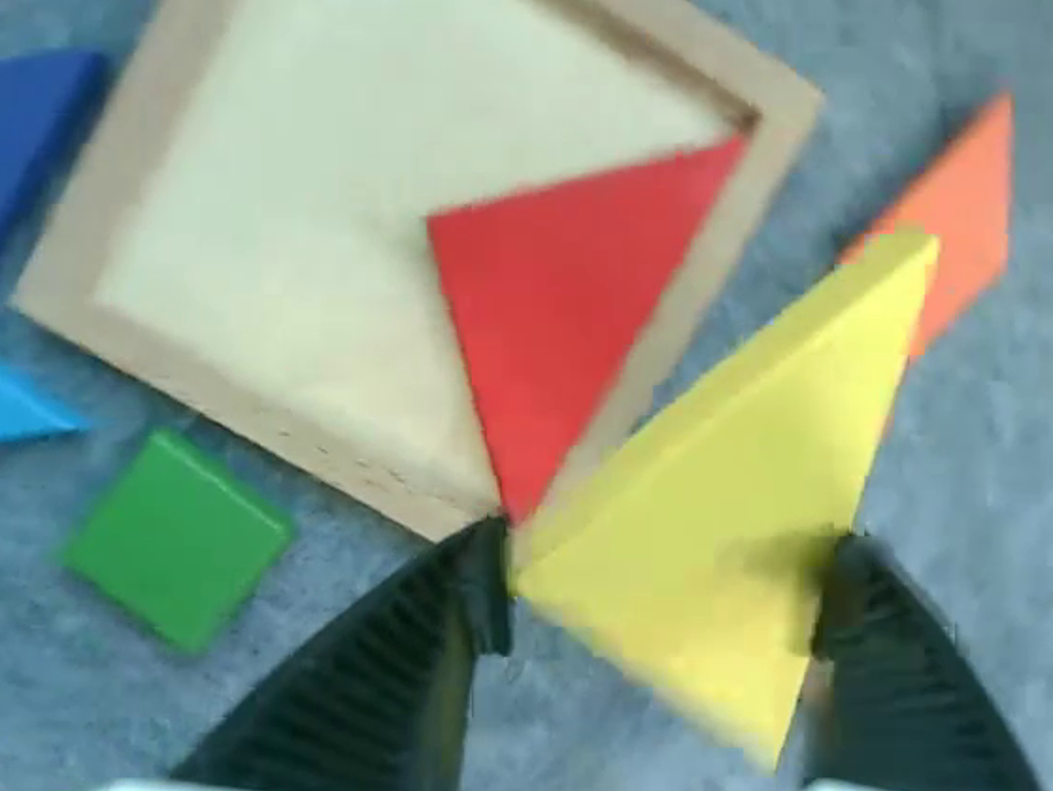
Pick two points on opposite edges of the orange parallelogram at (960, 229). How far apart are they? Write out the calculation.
Real size ≈ 2.7 cm
Opposite edges: (911, 182), (1003, 270)
Size in pixels = sqrt((1003 - 911)^2 + (270 - 182)^2) = 127 px
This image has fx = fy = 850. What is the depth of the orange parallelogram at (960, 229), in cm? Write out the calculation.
Depth = focal length * real size / size in pixels = 850 * 2.7 / 127 = 18.1 cm
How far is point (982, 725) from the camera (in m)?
0.085
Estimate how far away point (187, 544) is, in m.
0.177
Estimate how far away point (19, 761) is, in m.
0.187
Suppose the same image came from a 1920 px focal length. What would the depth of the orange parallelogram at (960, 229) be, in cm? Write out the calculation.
Depth = focal length * real size / size in pixels = 1920 * 2.7 / 127 = 40.8 cm
